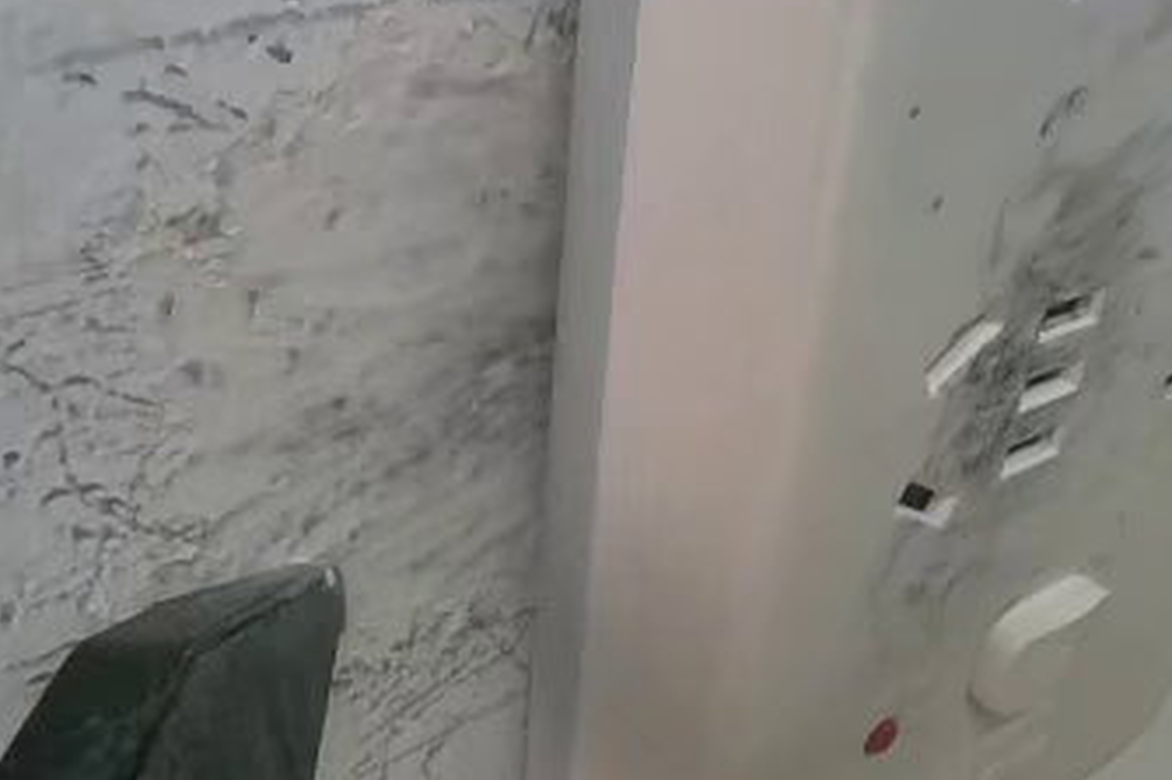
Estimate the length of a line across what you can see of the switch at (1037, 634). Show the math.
Physical size ~ 1.5 cm
Edges: (996, 712), (1068, 576)
Size in pixels = sqrt((1068 - 996)**2 + (712 - 576)**2) = 154 px
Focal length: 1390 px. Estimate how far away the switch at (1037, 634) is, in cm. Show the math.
Distance from the camera = focal length * physical size / size in pixels = 1390 * 1.5 / 154 = 13.5 cm
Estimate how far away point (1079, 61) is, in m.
0.097
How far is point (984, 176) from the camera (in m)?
0.096
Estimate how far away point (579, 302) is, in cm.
10.5
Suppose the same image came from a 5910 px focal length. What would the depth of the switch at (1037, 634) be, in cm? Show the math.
Distance from the camera = focal length * physical size / size in pixels = 5910 * 1.5 / 154 = 57.6 cm
